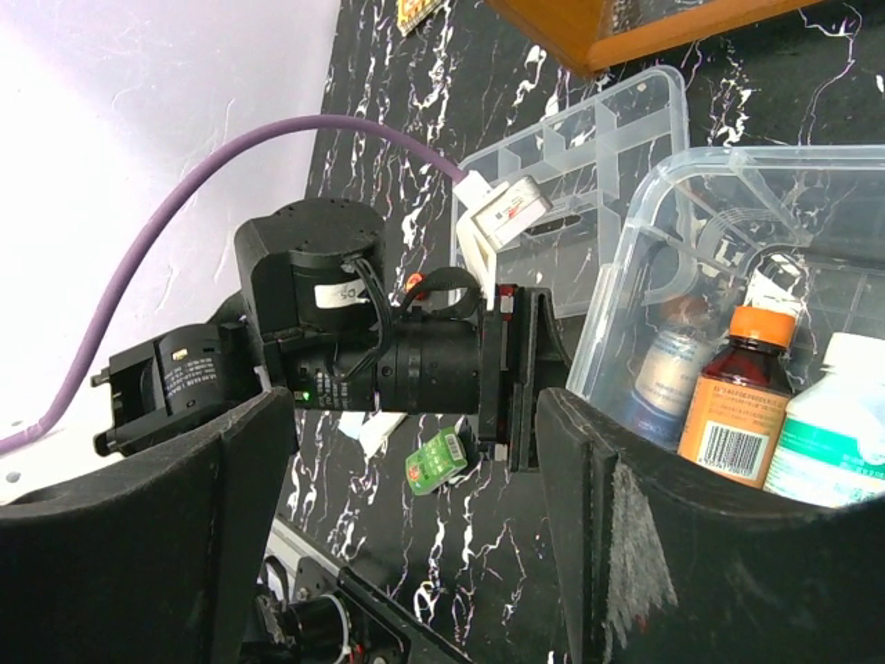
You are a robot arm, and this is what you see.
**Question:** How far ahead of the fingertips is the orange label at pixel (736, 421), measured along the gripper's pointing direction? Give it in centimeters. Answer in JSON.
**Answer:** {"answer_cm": 5.2}

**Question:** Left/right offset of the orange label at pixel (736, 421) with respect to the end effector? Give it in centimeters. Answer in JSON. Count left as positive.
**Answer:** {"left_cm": -15.2}

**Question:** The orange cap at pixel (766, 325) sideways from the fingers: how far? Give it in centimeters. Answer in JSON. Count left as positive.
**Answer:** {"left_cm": -17.0}

